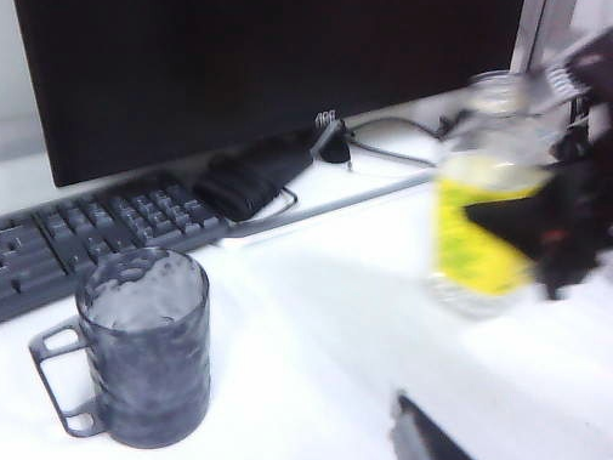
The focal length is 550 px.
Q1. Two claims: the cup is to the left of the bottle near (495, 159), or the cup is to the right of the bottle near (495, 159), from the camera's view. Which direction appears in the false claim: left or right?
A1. Right.

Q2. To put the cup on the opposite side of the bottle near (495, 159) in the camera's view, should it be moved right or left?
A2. Right.

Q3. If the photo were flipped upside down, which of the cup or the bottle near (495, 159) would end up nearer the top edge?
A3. The cup.

